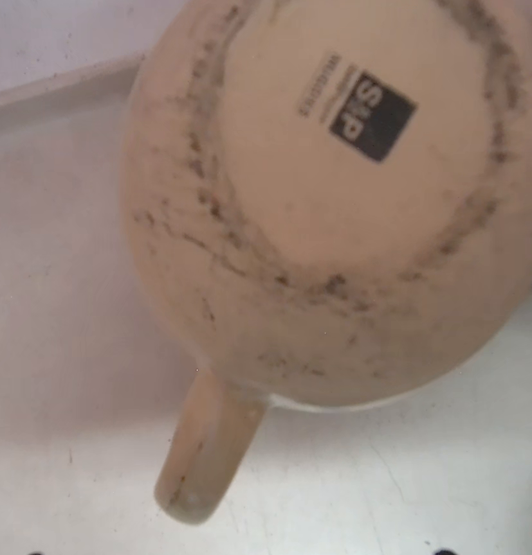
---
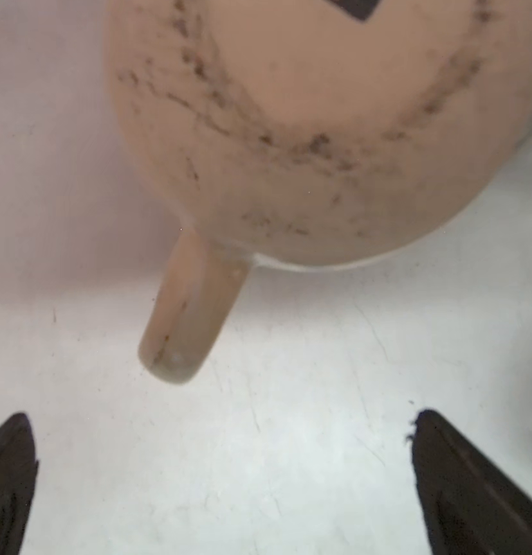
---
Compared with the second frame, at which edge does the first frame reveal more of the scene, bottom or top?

Top.

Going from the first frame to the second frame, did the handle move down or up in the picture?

Up.

